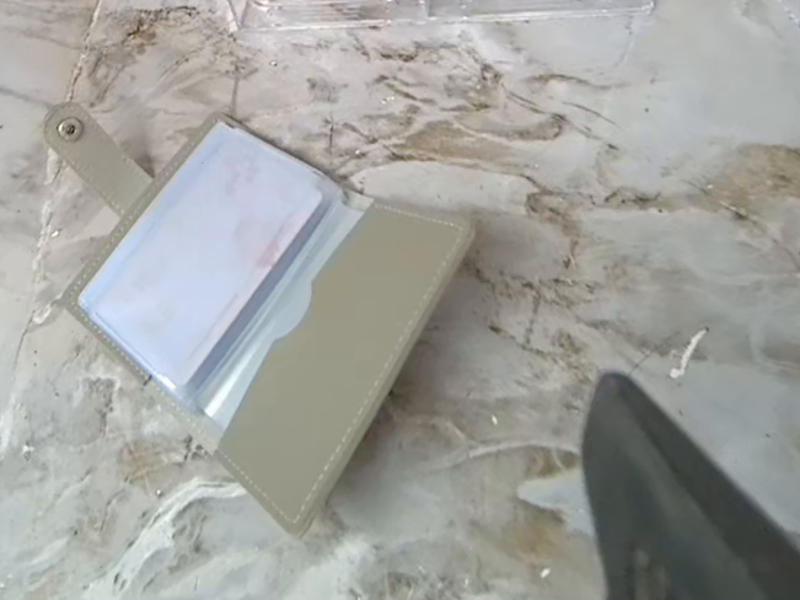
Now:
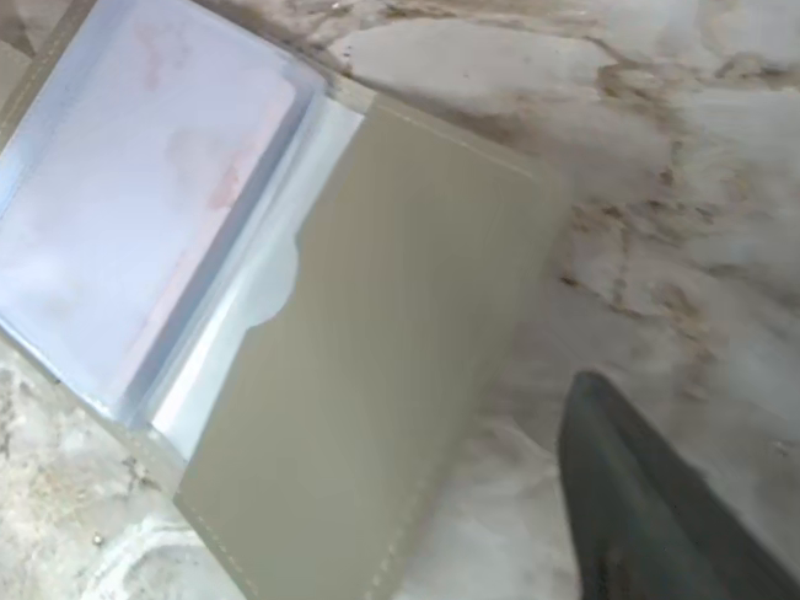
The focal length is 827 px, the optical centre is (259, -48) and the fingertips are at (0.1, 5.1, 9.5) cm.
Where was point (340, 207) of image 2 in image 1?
[341, 264]
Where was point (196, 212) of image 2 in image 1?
[248, 268]
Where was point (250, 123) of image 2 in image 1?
[289, 215]
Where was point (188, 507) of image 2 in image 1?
[224, 457]
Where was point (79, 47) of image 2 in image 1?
[184, 171]
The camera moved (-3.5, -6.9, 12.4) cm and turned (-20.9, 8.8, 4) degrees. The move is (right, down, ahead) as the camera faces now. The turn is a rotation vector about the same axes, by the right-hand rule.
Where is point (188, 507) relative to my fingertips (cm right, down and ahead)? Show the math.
Same point in image 1: (224, 457)
Lens distortion: small
With the camera's turn undone = (224, 457) rotated by (20.9, -8.8, -4) degrees = (129, 114)
Disparity in y = 114 − 507 = -393 px
Pixels from centre = 114 − (-48) = 162 px
Depth = (focal length × move down − pixels from centre × move ahead) / disparity = (827 × (-6.9) − 162 × 12.4) / (-393) = (-5706.3 − 2008.8) / (-393) = -7715.1 / (-393) = 19.6 cm
Right of the camera ≈ -1.7 cm
Down from the camera ≈ 12.3 cm
Offset = (right, down, depth) − fingertips = (-1.7, 12.3, 19.6) − (0.1, 5.1, 9.5) = (-1.8, 7.2, 10.1) cm
If I closed now, would that point be between the fingertips? no
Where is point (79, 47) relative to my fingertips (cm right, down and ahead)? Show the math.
Same point in image 1: (184, 171)
Lens distortion: small, but non-square pixels can throw off triangulation
Estimated depth ≈ 24.9 cm
Right of the camera ≈ -5.4 cm
Down from the camera ≈ 2.7 cm
Offset = (right, down, depth) − fingertips = (-5.4, 2.7, 24.9) − (0.1, 5.1, 9.5) = (-5.5, -2.4, 15.4) cm
If I closed now, would that point be between the fingertips? no
